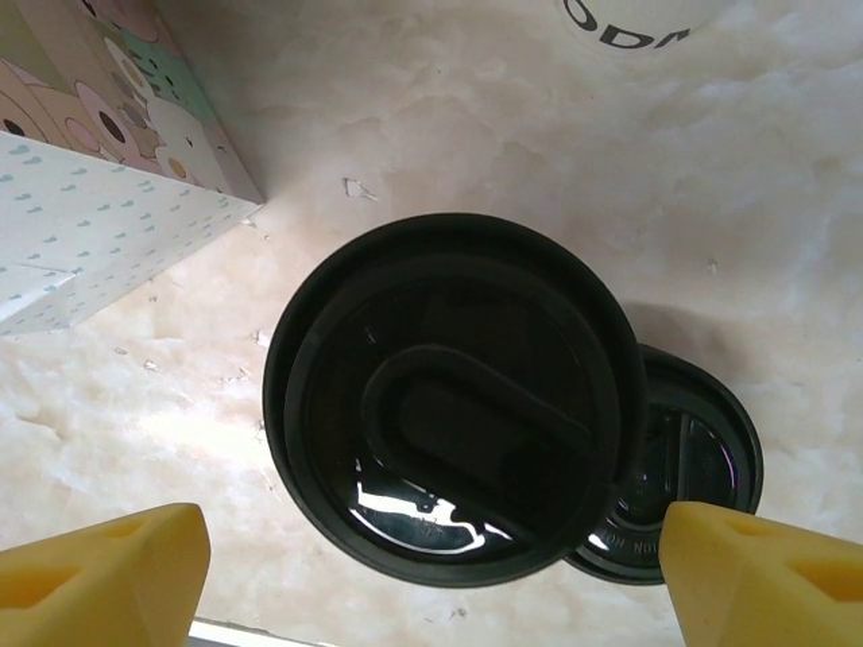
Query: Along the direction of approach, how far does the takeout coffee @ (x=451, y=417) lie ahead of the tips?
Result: approximately 2.8cm
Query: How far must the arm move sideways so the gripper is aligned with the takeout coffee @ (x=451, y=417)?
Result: 0.4cm to the right
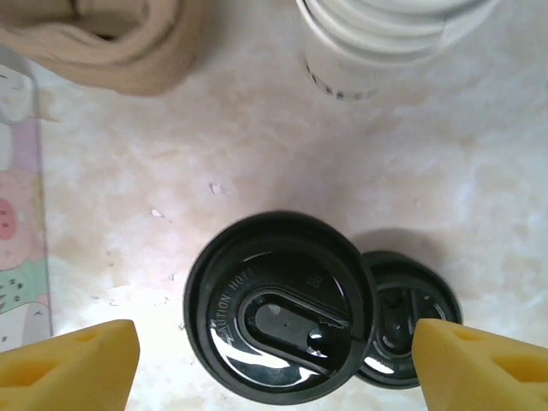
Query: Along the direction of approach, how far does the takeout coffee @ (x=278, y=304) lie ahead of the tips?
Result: approximately 4.1cm
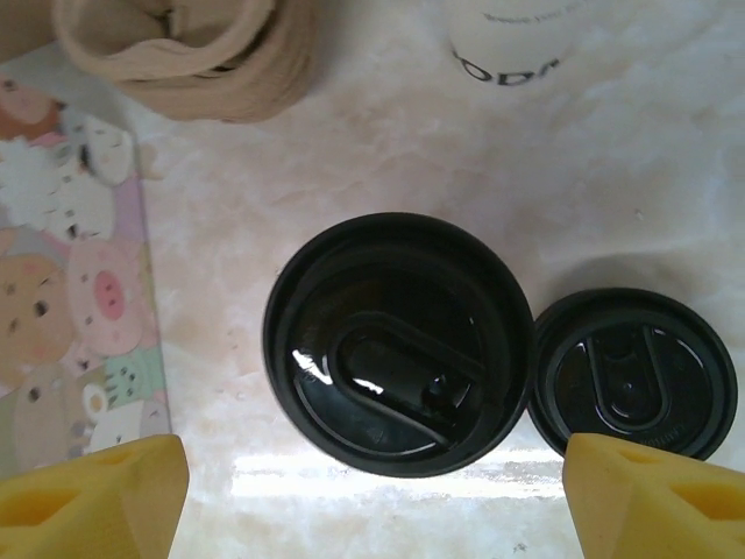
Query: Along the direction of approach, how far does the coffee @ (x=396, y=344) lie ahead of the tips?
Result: approximately 4.6cm
